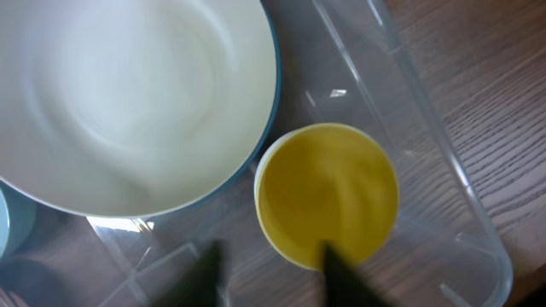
1. Looking at this frame, how far are the fingertips from the yellow cup? No need to be exact.
roughly 7 centimeters
2. how much sideways and how much vertical for the gripper to target the white bowl located at <139, 77>
No need to be exact.
11 centimeters left / 3 centimeters up
3. Q: how far are the fingertips from the container located at <440, 265>? No need to be exact.
roughly 28 centimeters
4. After a 13 centimeters push forward along its pointing axis, is the end effector still shy of the white bowl located at <139, 77>?
yes
